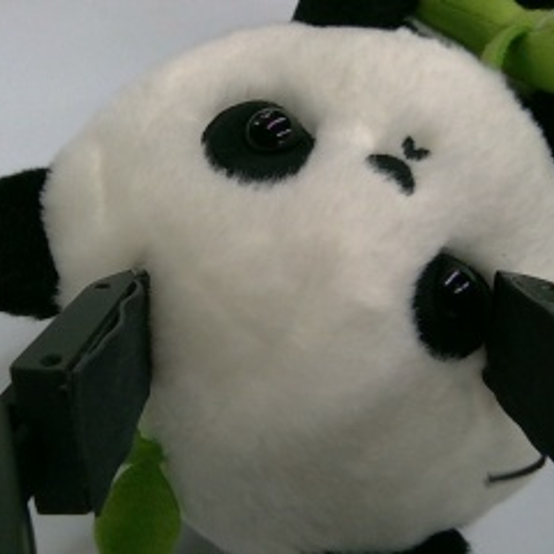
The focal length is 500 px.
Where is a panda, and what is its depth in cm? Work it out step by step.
Position in the image: (315, 174)
Endpoints: (142, 79), (516, 488)
Size in the image = √((516 - 142)² + (488 - 79)²) = 554 px
Physical size ≈ 11.6 cm
Depth = focal length · physical size / size in the image = 500 · 11.6 / 554 = 10.5 cm
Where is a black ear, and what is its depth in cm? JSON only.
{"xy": [5, 243], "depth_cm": 13.0}
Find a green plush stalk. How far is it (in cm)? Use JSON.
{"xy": [139, 520], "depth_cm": 9.8}
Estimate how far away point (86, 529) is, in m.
0.131
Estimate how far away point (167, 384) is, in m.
0.097
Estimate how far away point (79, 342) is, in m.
0.067
